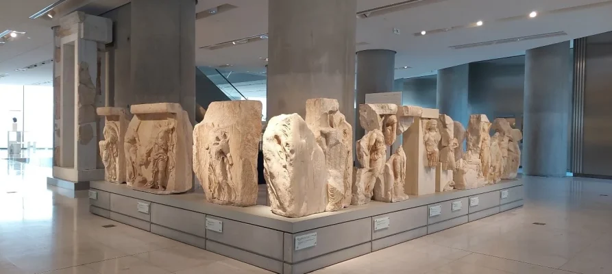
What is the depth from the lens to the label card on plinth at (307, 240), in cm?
416.4
